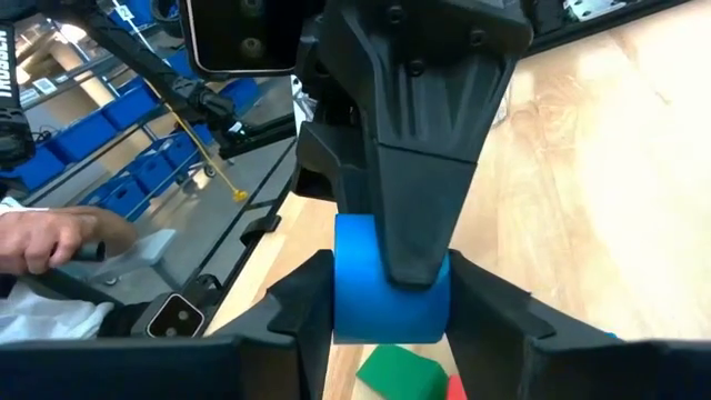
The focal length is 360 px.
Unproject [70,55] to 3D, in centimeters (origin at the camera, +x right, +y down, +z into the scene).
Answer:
(-254.4, -130.6, 317.4)

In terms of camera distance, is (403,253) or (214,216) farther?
(214,216)

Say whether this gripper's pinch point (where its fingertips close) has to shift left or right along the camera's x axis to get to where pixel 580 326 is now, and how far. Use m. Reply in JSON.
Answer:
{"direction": "right", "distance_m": 0.029}

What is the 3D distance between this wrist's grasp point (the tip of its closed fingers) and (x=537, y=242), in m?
0.193

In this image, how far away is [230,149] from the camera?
0.754 metres

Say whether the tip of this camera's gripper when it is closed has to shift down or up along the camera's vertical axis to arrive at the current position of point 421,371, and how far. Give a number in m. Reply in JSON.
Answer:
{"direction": "down", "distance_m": 0.077}

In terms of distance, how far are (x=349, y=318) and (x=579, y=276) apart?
19.6cm

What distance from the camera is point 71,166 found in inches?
102.11

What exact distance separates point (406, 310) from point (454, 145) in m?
0.047

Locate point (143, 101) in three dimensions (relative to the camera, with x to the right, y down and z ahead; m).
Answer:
(-1.847, -0.870, 3.109)

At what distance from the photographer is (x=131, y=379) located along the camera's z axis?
3.5cm

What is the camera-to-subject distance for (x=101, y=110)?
9.242 ft

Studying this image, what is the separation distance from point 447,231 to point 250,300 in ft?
1.013

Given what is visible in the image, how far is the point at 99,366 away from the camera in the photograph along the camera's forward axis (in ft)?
0.115

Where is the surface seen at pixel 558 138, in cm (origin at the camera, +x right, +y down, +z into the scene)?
(19.0, -6.0, 33.7)

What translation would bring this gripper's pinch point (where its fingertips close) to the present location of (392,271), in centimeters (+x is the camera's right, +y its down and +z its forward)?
(-0.2, -0.1, -2.0)

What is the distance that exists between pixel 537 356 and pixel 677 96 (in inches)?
14.65

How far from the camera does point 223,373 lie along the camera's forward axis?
0.035 meters

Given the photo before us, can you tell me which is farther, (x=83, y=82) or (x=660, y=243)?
(x=83, y=82)

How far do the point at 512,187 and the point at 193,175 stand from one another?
3.619 m

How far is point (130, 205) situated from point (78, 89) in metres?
1.244

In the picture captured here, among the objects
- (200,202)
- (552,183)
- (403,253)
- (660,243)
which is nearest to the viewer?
(403,253)

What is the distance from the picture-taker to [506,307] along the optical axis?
7.0 centimetres

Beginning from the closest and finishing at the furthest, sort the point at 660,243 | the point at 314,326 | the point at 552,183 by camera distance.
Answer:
the point at 314,326 → the point at 660,243 → the point at 552,183

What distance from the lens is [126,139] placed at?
3145 millimetres

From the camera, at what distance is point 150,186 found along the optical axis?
10.030 ft

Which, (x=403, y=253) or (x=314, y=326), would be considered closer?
(x=314, y=326)
